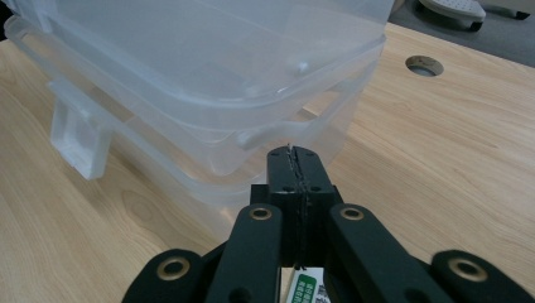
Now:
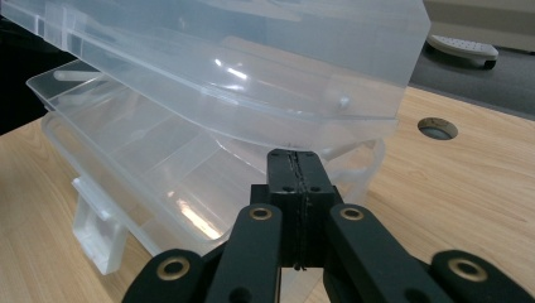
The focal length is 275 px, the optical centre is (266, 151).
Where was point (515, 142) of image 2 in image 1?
[495, 80]
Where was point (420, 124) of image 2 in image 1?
[408, 62]
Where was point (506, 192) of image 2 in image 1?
[482, 123]
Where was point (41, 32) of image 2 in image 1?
out of view
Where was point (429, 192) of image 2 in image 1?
[412, 121]
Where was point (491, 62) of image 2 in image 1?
[477, 24]
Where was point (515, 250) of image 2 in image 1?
[484, 170]
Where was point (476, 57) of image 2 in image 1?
[464, 18]
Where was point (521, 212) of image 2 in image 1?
[493, 140]
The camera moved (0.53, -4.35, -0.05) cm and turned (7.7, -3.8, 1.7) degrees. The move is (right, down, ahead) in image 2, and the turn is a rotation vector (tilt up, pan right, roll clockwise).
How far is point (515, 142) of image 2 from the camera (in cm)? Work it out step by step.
In image 1: (495, 80)
Lens distortion: small
Without the rotation = (495, 80) rotated by (-7.7, 3.8, -1.7) degrees = (519, 108)
Parallax in y = 108 − 142 = -34 px
Pixels from centre = 108 − 151 = -43 px
Depth = (focal length × move down − pixels from centre × move ahead) ÷ parallax = (275 × (-4.35) − (-43) × (-0.05)) ÷ (-34) = (-1196.25 − 2.15) ÷ (-34) = -1198.4 ÷ (-34) = 35.2 cm
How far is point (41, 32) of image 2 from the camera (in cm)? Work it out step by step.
In image 1: out of view, so can't triangulate
Depth by eye ≈ 25.1 cm
